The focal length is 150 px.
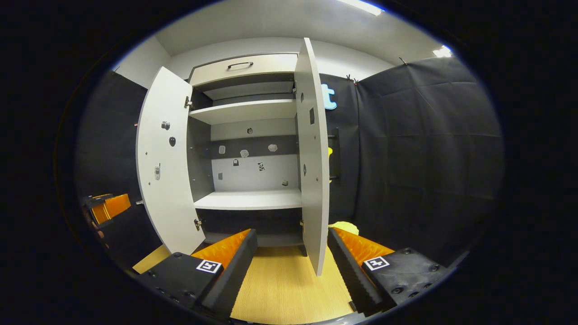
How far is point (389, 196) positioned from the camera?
0.824m

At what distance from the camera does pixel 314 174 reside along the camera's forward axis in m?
0.328

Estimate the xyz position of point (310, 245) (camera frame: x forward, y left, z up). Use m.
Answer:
(0.388, -0.065, -0.283)

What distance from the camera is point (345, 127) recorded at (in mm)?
1016

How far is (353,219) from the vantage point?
1091 millimetres

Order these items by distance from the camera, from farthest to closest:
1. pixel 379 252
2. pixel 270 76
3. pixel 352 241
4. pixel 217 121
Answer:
1. pixel 217 121
2. pixel 270 76
3. pixel 352 241
4. pixel 379 252

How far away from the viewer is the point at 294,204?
1.728 ft

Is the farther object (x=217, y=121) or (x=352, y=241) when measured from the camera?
(x=217, y=121)

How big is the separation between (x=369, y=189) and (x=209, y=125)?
118.3 centimetres

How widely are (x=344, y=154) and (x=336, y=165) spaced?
0.118m

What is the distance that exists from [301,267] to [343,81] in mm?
1494

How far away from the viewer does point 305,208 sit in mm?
454

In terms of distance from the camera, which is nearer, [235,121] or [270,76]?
[270,76]

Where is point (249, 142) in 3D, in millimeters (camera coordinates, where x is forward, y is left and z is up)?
(733, 217, 139)

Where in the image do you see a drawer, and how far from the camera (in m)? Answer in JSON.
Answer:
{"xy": [244, 67], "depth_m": 0.472}

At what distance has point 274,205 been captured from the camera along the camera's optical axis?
20.74 inches

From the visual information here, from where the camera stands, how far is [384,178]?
869 mm

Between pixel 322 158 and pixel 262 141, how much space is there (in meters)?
0.533

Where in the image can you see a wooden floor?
(280, 289)
